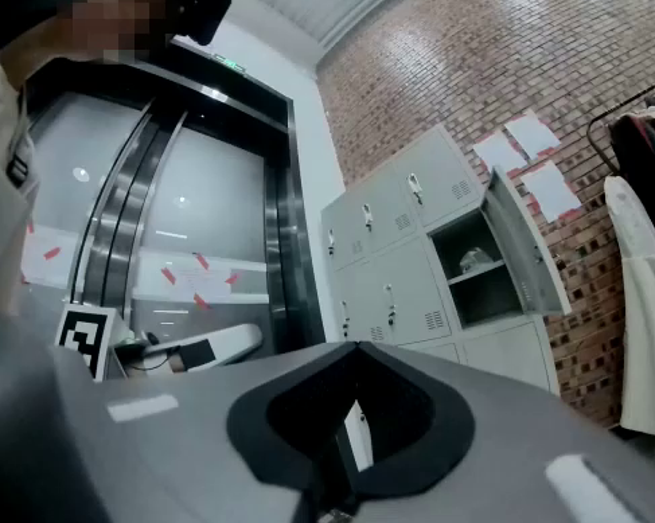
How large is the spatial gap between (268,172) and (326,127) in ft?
3.75

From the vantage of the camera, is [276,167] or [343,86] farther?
[343,86]

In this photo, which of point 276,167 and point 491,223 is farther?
point 276,167

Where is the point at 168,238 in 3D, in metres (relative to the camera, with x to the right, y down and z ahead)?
(-0.823, -0.102, 0.931)

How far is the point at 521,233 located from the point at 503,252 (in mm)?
171

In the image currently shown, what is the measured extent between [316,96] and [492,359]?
10.815ft

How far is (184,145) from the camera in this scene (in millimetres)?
1128

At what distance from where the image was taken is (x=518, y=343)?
1.525 ft

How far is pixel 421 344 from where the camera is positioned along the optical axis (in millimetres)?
736

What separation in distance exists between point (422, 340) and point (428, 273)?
10.76 inches

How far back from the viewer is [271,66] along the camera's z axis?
1.94 metres

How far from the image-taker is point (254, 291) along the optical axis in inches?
44.28

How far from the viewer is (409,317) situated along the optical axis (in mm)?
790

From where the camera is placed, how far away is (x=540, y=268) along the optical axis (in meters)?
0.34

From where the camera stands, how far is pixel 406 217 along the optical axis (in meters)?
0.84

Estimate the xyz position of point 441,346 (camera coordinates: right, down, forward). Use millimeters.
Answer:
(423, 332, 672)

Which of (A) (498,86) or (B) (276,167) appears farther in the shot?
(B) (276,167)

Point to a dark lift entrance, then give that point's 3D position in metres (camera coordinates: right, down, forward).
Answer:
(194,252), at (-0.702, -0.039, 0.996)
